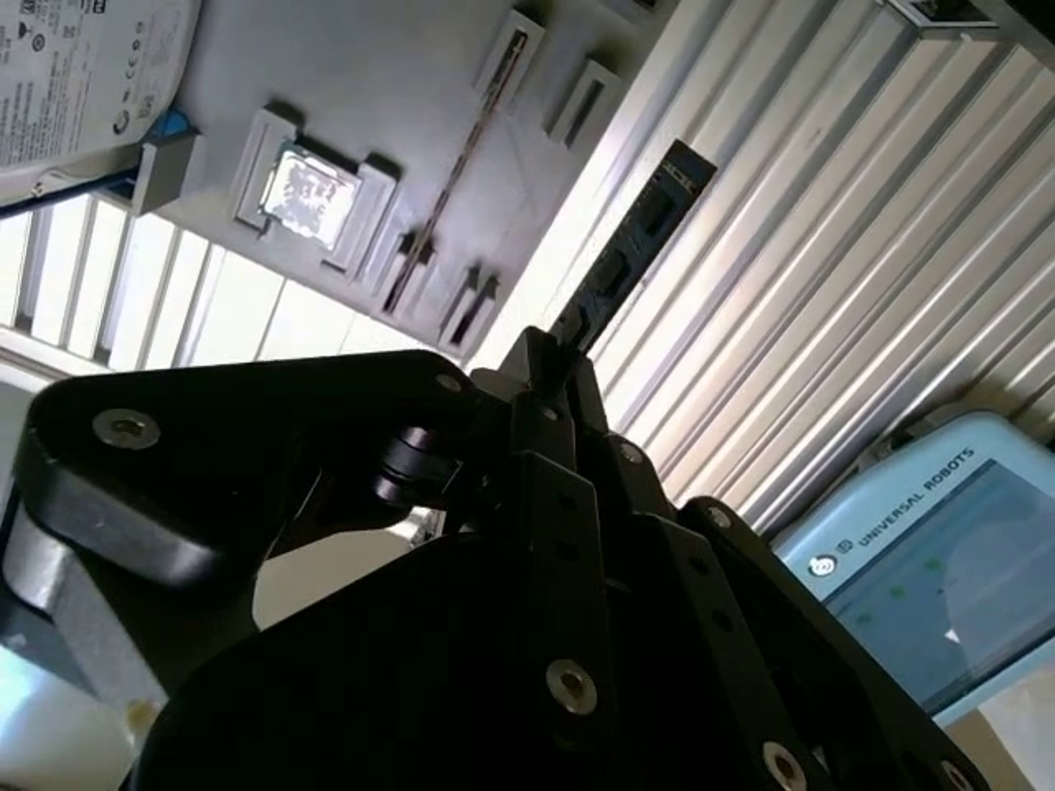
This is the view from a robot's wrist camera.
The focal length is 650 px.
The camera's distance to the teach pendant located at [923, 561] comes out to 39.0 centimetres.
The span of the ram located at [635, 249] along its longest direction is 4.7 centimetres.
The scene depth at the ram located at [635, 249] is 12.8 centimetres.
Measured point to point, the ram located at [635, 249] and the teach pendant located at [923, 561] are 36.4 centimetres apart.
